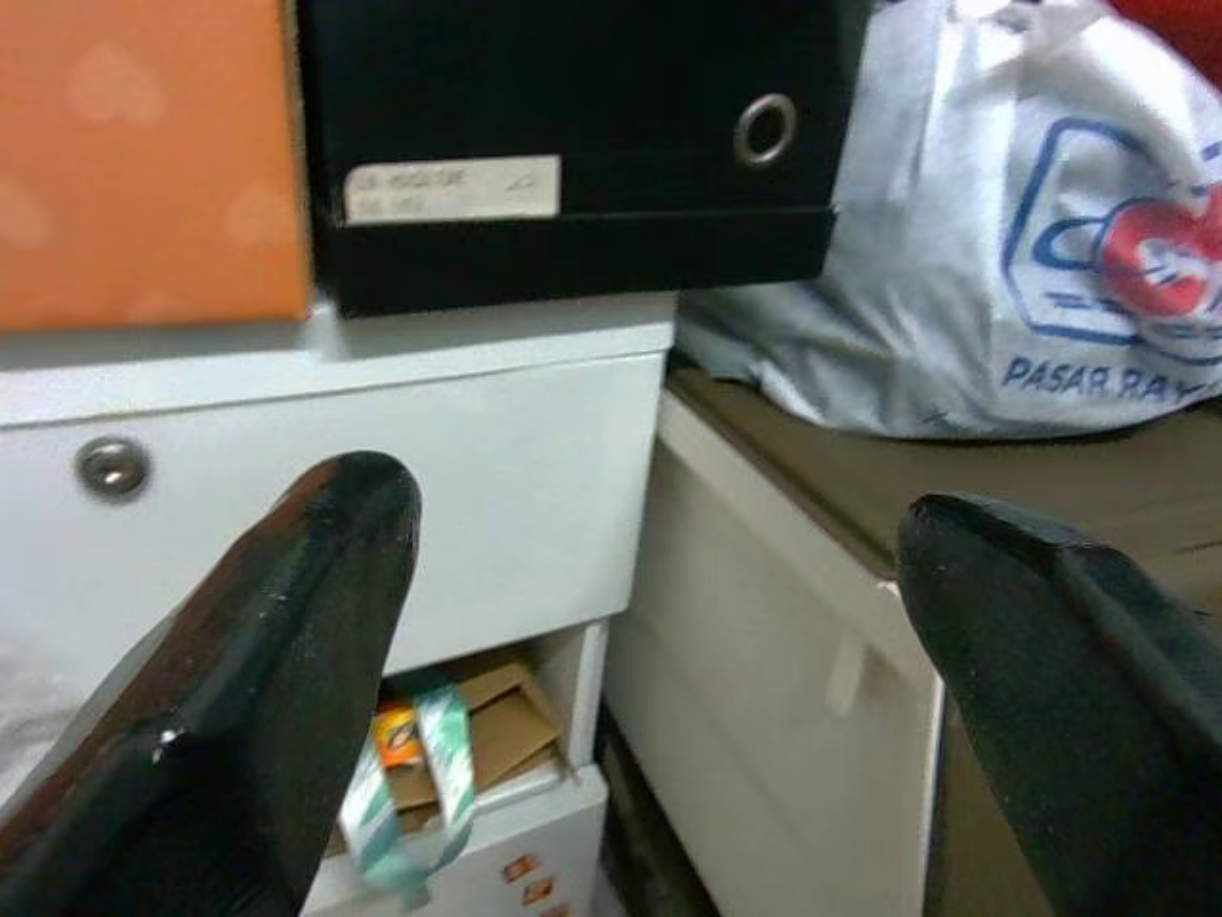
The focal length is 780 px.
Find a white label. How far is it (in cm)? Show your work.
Location: (516, 186)
Opposite edges: (344, 194), (558, 186)
Size in pixels = sqrt((558 - 344)**2 + (194 - 186)**2) = 214 px
True size ~ 7.2 cm
Depth = focal length * true size / size in pixels = 780 * 7.2 / 214 = 26.2 cm
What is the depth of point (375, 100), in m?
0.234
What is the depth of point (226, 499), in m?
0.296
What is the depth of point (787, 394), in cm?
41.0
